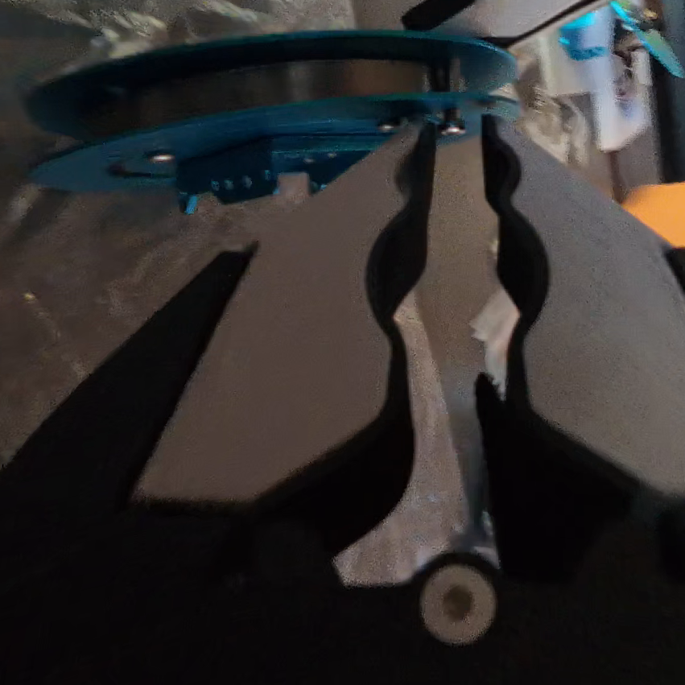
How far is point 286,97 away from the bracket at 245,174? Answer: Straight line: 2.7 cm.
i need the depth for point 313,628 Answer: Maybe 5.8 cm.
Distance between the assembly at 262,86 and point 175,344 please Answer: It comes to 5.5 cm.
